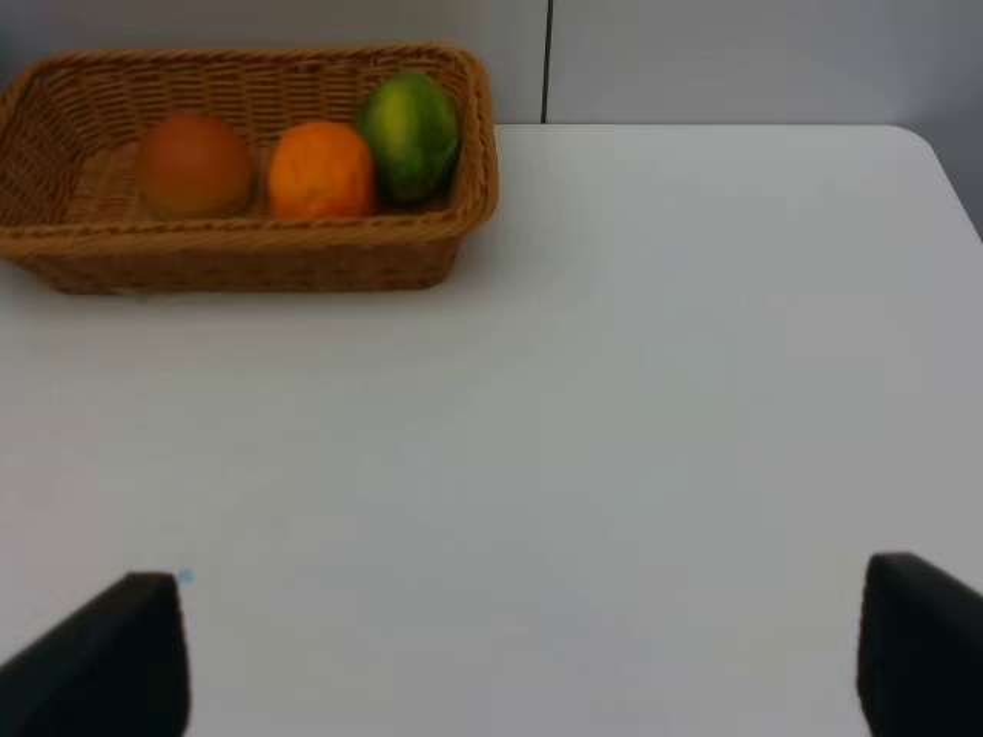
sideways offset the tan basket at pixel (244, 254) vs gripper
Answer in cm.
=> left: 13.3cm
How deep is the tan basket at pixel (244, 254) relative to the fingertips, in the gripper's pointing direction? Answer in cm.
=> approx. 38.2cm
